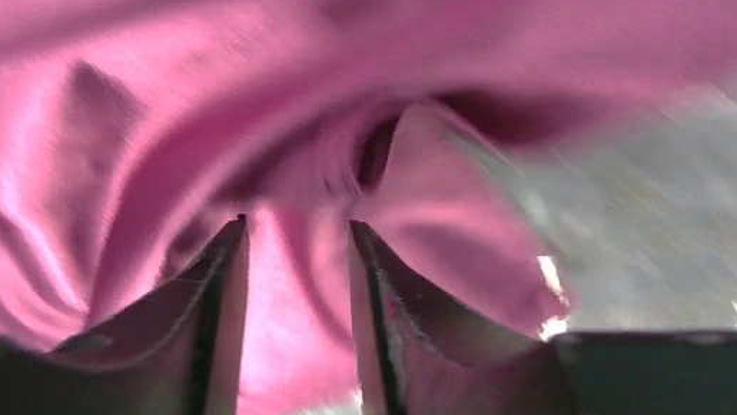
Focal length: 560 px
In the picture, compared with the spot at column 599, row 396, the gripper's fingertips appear higher.
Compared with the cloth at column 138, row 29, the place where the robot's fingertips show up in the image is lower.
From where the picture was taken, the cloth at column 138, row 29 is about 0.122 m away.
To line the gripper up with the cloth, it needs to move 0.034 m to the left.
